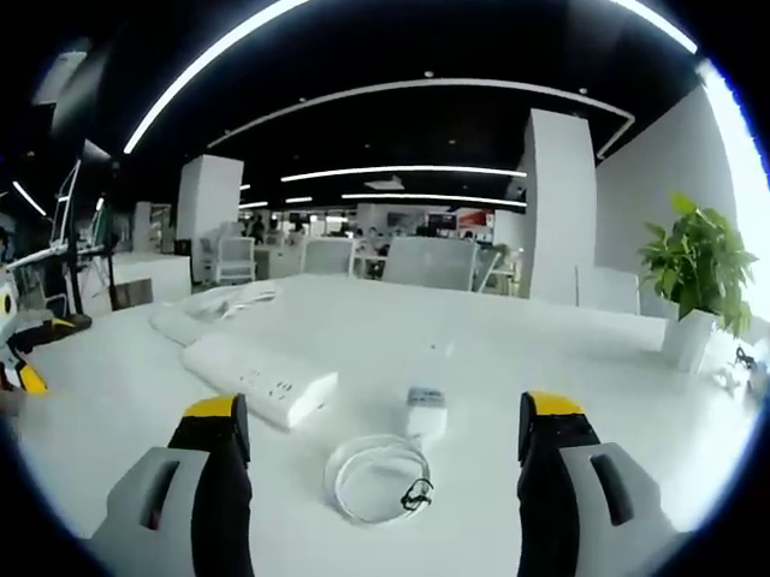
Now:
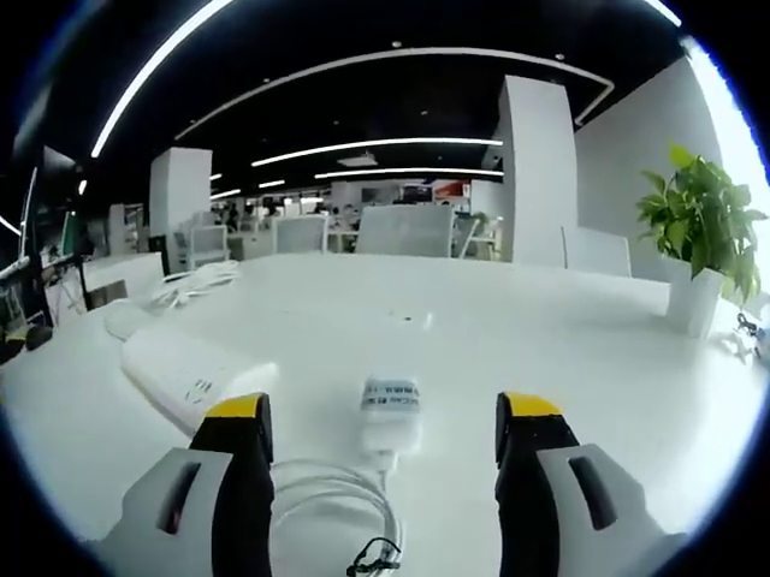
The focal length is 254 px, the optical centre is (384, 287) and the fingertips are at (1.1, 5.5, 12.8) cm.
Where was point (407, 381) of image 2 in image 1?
[438, 389]
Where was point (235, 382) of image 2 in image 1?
[310, 386]
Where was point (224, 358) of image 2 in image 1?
[296, 367]
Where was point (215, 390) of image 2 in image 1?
[296, 390]
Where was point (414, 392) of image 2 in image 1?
[442, 396]
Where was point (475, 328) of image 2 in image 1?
[489, 357]
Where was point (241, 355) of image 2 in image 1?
[302, 363]
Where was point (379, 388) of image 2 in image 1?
[419, 392]
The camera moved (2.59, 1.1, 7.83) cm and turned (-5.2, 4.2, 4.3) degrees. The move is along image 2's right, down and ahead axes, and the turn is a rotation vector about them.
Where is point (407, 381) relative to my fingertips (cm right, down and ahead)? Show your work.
In image 1: (438, 389)
Lens distortion: too large to triangulate
Estimated depth ≈ 15.1 cm
Right of the camera ≈ 1.4 cm
Down from the camera ≈ 5.9 cm
From the fingertips = (right, down, depth) - fingertips = (1.4, 5.9, 15.1) - (1.1, 5.5, 12.8) = (0.3, 0.4, 2.3) cm
Between the fingers? no
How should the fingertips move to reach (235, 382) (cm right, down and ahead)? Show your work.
In image 1: (310, 386)
Lens distortion: too large to triangulate
Estimated depth ≈ 15.0 cm
Right of the camera ≈ -10.7 cm
Down from the camera ≈ 6.8 cm
From the fingertips = (right, down, depth) - fingertips = (-10.7, 6.8, 15.0) - (1.1, 5.5, 12.8) = (-11.8, 1.3, 2.2) cm
Between the fingers? no
